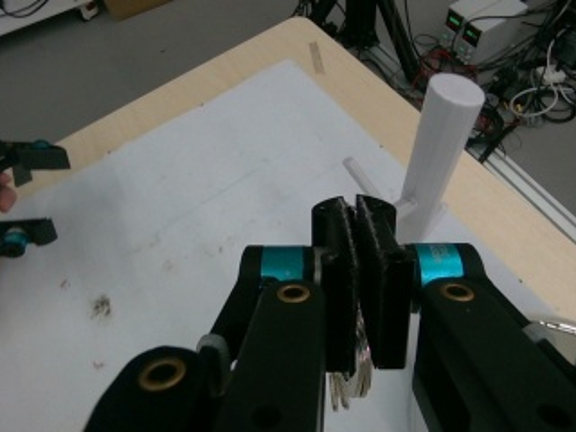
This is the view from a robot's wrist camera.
Let me know whether the surface at (269,191) is farther from the camera than 20 centimeters. Reply YES or NO.
YES
how far is it the surface at (269,191) to the surface at (321,132)
Answer in cm.
My estimate is 10 centimeters.
Which has the larger depth value, the surface at (22,389) or the surface at (398,24)?
That would be the surface at (398,24).
Looking at this photo, what's the depth of the surface at (465,22)? Answer in cm.
125 centimeters or so.
What is the depth value of the surface at (432,63)? Answer in cm.
Depth: 135 centimeters.
What is the depth value of the surface at (321,132)? Answer in cm.
Depth: 46 centimeters.
So is the surface at (458,62) further from the camera than 300 centimeters, would you say? Reply YES or NO.
NO
Can you measure the surface at (465,22) to the surface at (22,389)? Answer in cm.
roughly 145 centimeters
